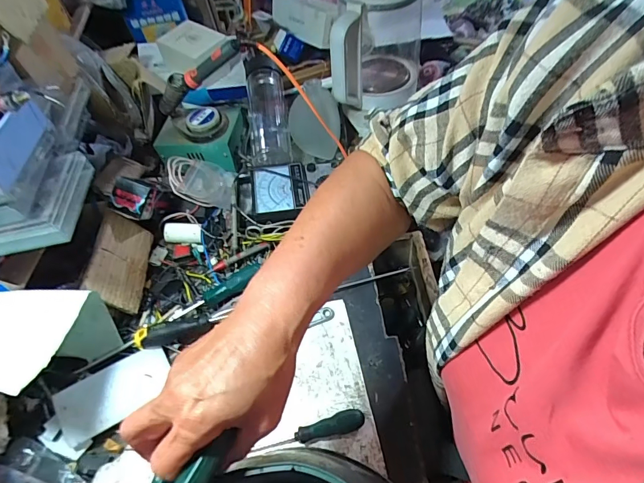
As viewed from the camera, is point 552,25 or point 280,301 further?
point 280,301

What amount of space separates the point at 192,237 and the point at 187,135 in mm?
176

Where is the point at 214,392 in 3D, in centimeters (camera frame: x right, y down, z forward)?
(-7.0, 9.9, 26.2)

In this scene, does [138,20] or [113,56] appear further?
[138,20]

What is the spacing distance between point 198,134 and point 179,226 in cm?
15.7

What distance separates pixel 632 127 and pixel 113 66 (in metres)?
0.786

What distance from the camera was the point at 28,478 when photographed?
0.462 metres

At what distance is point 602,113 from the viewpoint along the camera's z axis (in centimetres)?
16.7

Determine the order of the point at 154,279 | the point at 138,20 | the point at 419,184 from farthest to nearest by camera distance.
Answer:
the point at 138,20 → the point at 154,279 → the point at 419,184

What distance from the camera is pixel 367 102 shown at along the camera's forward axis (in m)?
0.718

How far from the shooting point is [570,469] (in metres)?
0.215

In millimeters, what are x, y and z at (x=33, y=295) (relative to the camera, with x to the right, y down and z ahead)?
(-320, 60, 447)

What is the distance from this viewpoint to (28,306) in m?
0.435

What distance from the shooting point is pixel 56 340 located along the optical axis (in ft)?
1.378

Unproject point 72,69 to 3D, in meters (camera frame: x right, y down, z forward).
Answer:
(-0.368, -0.254, 0.593)

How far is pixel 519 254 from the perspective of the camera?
245 millimetres

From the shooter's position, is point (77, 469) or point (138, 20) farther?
point (138, 20)

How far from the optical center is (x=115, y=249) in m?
0.558

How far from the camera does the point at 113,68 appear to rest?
2.334ft

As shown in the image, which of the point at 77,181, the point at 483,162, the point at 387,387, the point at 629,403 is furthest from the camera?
the point at 387,387

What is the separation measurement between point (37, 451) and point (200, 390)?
367 mm

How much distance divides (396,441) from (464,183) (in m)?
0.329

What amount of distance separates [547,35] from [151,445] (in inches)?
14.07
